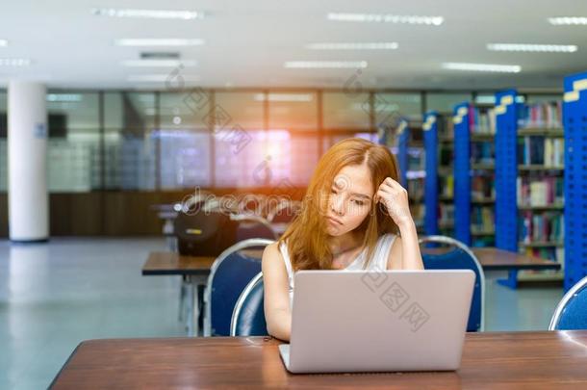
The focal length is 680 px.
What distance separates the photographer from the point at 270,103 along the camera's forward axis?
12.4 m

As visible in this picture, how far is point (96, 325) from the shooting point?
15.8ft

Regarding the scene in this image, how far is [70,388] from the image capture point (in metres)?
1.08

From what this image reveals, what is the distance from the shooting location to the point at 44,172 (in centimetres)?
1118

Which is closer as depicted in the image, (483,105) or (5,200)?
(483,105)

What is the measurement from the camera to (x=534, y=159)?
6863 millimetres

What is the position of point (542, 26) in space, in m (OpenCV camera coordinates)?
(2.70, -1.83, 7.36)

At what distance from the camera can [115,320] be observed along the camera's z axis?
5.02 m

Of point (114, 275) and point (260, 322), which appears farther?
point (114, 275)

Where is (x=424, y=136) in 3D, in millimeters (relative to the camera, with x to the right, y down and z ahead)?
(1698, -759, 8766)

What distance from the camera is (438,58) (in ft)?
30.0

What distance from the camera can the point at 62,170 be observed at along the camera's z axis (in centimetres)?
1234

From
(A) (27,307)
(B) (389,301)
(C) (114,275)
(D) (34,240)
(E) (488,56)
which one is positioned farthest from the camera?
(D) (34,240)

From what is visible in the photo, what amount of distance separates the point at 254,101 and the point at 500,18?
612 cm

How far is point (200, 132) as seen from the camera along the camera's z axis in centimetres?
1249

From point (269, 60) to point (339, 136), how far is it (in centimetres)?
339

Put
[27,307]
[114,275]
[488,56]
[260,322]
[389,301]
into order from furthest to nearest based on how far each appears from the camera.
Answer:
[488,56] > [114,275] > [27,307] > [260,322] > [389,301]

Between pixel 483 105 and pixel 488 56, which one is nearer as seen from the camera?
pixel 483 105

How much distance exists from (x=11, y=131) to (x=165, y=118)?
2.65m

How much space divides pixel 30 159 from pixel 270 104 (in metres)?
4.24

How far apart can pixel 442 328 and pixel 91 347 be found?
2.25 ft

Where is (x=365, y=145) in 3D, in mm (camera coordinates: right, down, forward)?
(169, -116, 1603)

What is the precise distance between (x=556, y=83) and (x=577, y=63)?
6.31 feet
